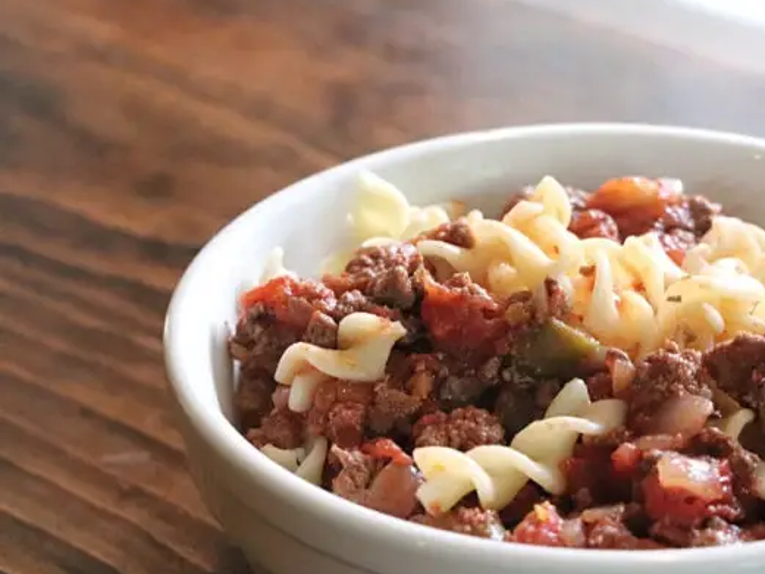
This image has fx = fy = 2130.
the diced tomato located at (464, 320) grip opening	1.8 cm.
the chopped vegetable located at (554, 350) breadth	1.1 cm.
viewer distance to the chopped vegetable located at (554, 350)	40.8 cm.
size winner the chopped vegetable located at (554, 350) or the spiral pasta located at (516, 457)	The spiral pasta.
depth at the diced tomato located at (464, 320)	41.8 cm.
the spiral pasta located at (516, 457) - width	1.2 cm.
